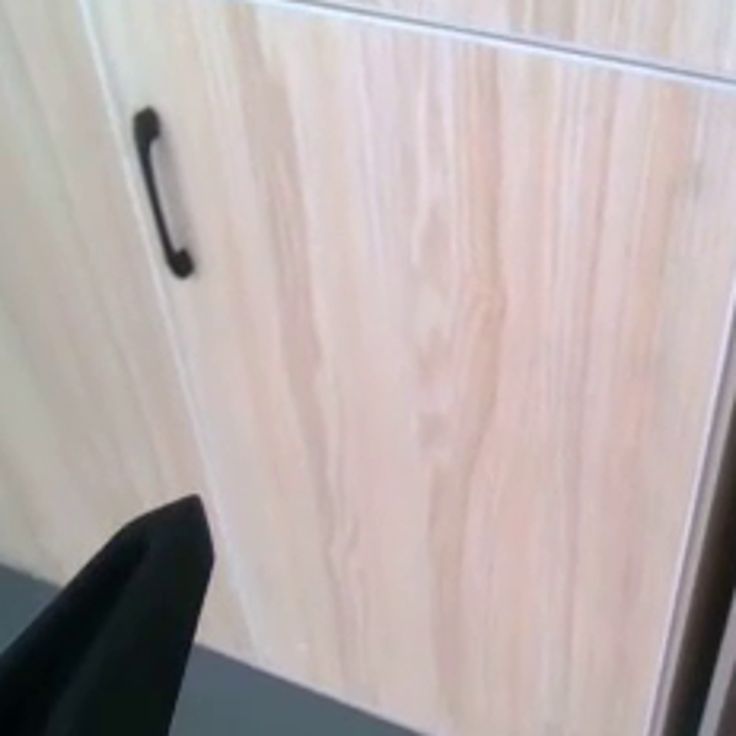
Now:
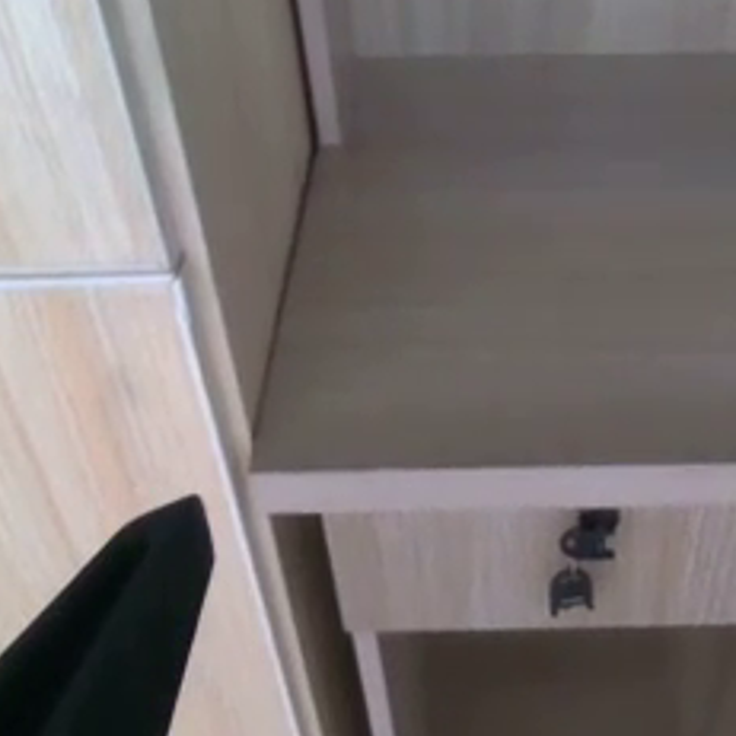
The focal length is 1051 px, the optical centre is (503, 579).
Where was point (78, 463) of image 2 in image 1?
[630, 237]
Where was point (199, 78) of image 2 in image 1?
out of view
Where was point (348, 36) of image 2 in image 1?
out of view
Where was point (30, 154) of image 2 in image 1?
out of view
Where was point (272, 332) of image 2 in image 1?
out of view
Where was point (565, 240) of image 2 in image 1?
out of view
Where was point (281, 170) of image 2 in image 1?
out of view
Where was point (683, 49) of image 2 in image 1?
out of view
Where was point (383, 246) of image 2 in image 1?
out of view
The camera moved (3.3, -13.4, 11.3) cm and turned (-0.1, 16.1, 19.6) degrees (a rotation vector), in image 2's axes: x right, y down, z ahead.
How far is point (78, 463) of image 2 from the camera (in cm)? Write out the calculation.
Match in image 1: (630, 237)
Lens distortion: small
With the camera's turn undone = (630, 237) rotated by (0.1, -16.1, -19.6) degrees = (212, 255)
Parallax in y = 255 - 463 = -208 px
Pixels from centre = 255 - 579 = -324 px
Depth = (focal length * move down - pixels from centre * move ahead) / parallax = (1051 * (-13.4) - (-324) * 11.3) / (-208) = (-14083.4 - (-3661.2)) / (-208) = -10422.2 / (-208) = 50.1 cm
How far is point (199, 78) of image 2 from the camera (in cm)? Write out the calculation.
Match in image 1: out of view, so can't triangulate
Depth ~ 42.8 cm
